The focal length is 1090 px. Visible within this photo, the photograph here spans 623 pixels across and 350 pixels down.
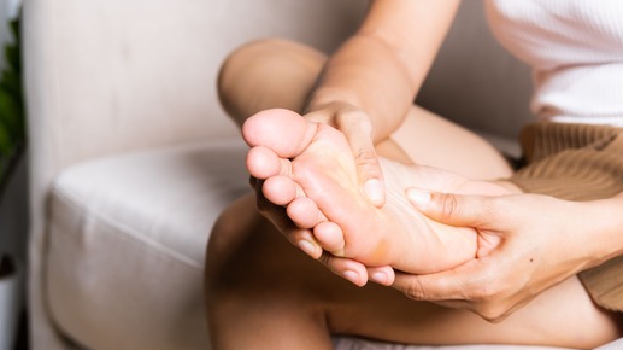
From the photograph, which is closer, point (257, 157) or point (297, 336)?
point (257, 157)

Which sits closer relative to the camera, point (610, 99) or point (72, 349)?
point (610, 99)

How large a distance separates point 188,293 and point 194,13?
0.62 metres

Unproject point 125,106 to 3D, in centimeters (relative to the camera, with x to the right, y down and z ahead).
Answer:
(-27, -10, 158)

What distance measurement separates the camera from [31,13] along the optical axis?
4.98ft

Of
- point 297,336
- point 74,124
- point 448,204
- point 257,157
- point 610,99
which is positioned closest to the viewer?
point 257,157

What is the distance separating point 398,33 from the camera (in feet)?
3.44

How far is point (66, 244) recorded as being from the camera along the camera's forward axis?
4.66 ft

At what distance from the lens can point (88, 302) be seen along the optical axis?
1.34 meters

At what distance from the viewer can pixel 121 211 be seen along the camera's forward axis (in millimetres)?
1319

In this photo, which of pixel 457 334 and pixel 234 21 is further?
pixel 234 21

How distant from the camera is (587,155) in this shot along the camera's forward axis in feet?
3.07

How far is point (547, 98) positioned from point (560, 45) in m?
0.06

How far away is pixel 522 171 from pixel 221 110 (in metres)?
0.77

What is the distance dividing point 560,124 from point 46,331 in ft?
2.71

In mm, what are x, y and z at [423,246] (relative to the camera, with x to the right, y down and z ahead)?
(66, 42, 642)

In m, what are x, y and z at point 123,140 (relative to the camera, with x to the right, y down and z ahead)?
(-0.27, -0.05, 1.59)

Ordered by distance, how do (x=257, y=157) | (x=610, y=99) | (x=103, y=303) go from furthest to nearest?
1. (x=103, y=303)
2. (x=610, y=99)
3. (x=257, y=157)

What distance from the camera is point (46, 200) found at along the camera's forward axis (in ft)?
5.00

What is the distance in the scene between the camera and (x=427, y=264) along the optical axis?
0.66m

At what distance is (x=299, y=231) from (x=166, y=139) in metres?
1.06

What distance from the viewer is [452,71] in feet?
5.70

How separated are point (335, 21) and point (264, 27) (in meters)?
0.13
